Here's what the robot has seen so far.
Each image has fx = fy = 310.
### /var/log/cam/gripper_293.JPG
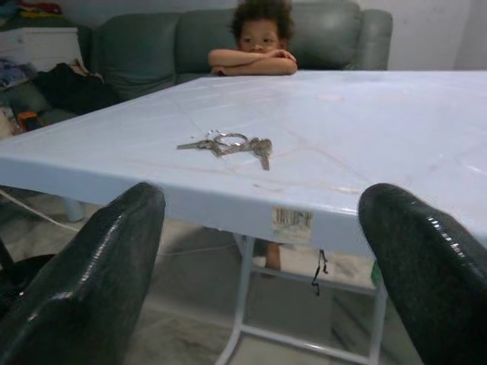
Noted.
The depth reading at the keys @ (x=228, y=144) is 359 millimetres.
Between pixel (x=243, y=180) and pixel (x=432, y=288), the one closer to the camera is pixel (x=432, y=288).
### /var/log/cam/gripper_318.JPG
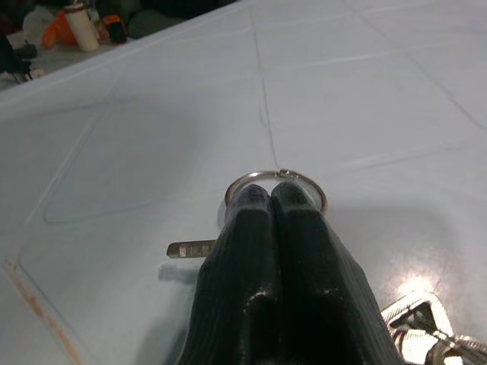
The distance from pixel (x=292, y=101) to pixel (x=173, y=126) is 72 millimetres.
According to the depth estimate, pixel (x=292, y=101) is 187 millimetres from the camera.
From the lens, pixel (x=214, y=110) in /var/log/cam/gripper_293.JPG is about 523 millimetres away.
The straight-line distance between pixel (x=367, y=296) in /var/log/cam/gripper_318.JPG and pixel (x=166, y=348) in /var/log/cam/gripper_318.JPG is 58 millimetres.
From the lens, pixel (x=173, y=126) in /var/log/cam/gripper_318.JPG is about 179 millimetres away.
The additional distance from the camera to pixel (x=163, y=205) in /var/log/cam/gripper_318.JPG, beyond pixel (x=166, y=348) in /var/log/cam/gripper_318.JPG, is 43 millimetres.
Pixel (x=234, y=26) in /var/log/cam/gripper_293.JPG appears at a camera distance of 956 millimetres.
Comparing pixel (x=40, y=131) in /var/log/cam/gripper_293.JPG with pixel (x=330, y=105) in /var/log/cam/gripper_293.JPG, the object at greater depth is pixel (x=330, y=105) in /var/log/cam/gripper_293.JPG.
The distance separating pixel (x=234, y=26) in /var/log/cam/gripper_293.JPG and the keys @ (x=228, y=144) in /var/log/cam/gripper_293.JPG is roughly 736 millimetres.
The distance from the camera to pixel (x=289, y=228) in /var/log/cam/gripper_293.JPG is 237 millimetres.
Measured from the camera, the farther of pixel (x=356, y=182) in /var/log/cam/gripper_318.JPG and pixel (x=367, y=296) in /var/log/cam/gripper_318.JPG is pixel (x=356, y=182) in /var/log/cam/gripper_318.JPG.
